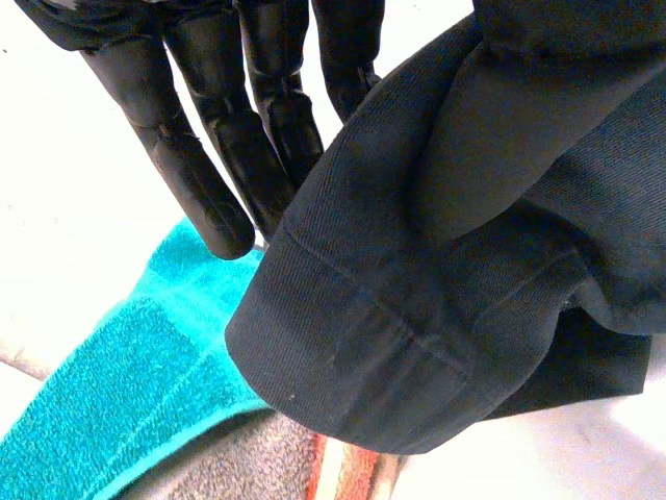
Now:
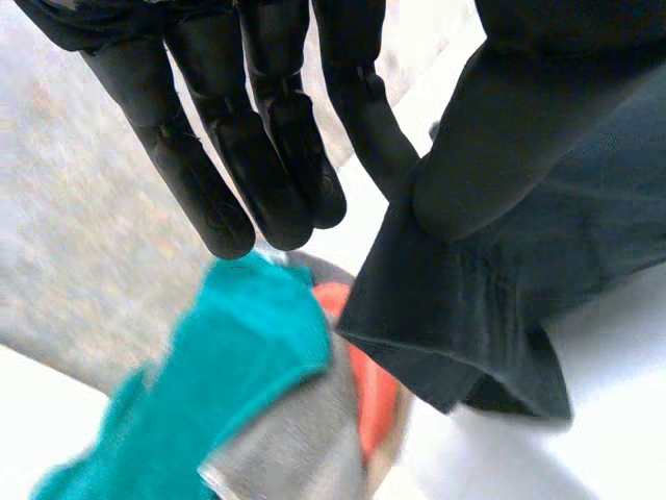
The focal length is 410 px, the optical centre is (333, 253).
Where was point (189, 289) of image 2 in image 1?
hidden
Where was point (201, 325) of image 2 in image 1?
[116, 323]
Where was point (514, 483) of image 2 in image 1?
out of view
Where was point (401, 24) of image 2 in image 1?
out of view
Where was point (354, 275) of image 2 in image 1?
hidden
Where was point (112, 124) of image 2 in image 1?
[63, 62]
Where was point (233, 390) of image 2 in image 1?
[131, 428]
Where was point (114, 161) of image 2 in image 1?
[66, 109]
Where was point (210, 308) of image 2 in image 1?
[138, 299]
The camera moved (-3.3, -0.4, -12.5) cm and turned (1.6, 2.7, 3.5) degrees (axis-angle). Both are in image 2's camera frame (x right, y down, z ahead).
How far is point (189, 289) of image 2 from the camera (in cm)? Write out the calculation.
Match in image 1: hidden, so can't triangulate
Depth ~ 70.6 cm
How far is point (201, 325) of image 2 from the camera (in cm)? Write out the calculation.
Match in image 1: (116, 323)
Lens distortion: small
Without the rotation = (116, 323) rotated by (-1.6, -2.7, -3.5) degrees = (95, 351)
Shift in x = 95 - 201 = -106 px
Pixels from centre = 95 - 333 = -238 px
Depth = (focal length * move right - pixels from centre * move ahead) / shift = (410 * (-3.3) - (-238) * (-12.5)) / (-106) = (-1353 - 2975) / (-106) = -4328 / (-106) = 40.8 cm
